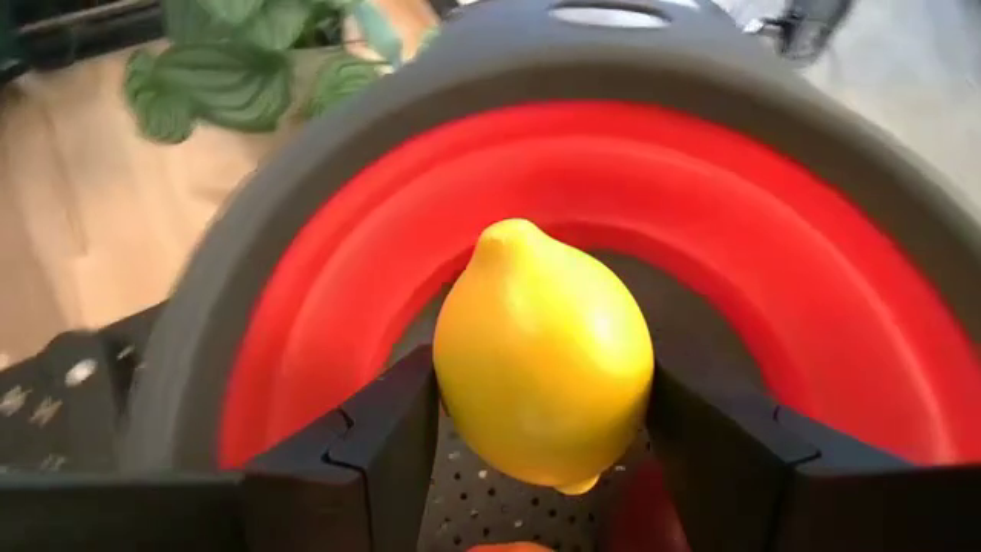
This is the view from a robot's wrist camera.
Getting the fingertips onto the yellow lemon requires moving 0 cm to the left, 1 cm up and 2 cm back.
